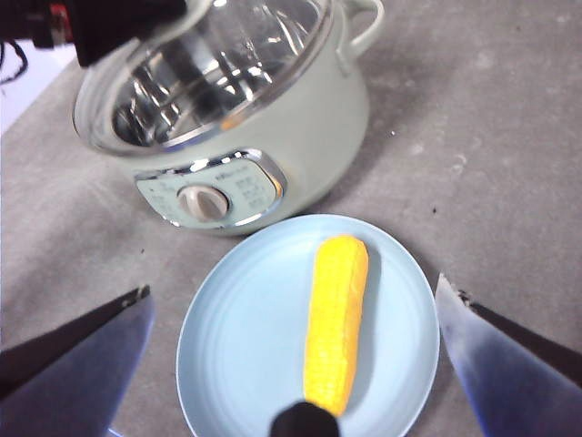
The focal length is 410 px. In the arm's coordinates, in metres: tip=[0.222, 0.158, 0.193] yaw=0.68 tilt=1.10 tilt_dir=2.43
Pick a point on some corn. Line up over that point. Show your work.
Corn: pixel (340, 269)
Spot straight below the gripper: (383, 425)
Gap right in the image ≈ -0.013 m
Gap up in the image ≈ 0.098 m
Image right, in the arm's axes = (cos(yaw), sin(yaw)) = (cos(0.68), sin(0.68)) = (0.778, 0.629)
Image up, in the arm's axes = (-sin(yaw), cos(yaw)) = (-0.629, 0.778)
Move = gap right · image right + gap up · image up = -0.013 · (0.778, 0.629) + 0.098 · (-0.629, 0.778) = (-0.072, 0.068) m
Target = tip + move = (0.222, 0.158) + (-0.072, 0.068) = (0.150, 0.226) m
Distance to move = √((-0.072)² + 0.068²) = 0.099 m
Lined up before the move (within 0.02 m)? 0.099 ≥ 0.02, so no
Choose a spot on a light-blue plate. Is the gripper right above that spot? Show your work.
Light-blue plate: pixel (239, 361)
Spot straight below the gripper: (383, 425)
Gap right in the image ≈ -0.107 m
Gap up in the image ≈ 0.055 m
Image right, in the arm's axes = (cos(yaw), sin(yaw)) = (cos(0.68), sin(0.68)) = (0.778, 0.629)
Image up, in the arm's axes = (-sin(yaw), cos(yaw)) = (-0.629, 0.778)
Move = gap right · image right + gap up · image up = -0.107 · (0.778, 0.629) + 0.055 · (-0.629, 0.778) = (-0.118, -0.025) m
Target = tip + move = (0.222, 0.158) + (-0.118, -0.025) = (0.104, 0.133) m
Distance to move = √((-0.118)² + (-0.025)²) = 0.121 m
Lined up (within 0.02 m)? 0.121 ≥ 0.02, so no
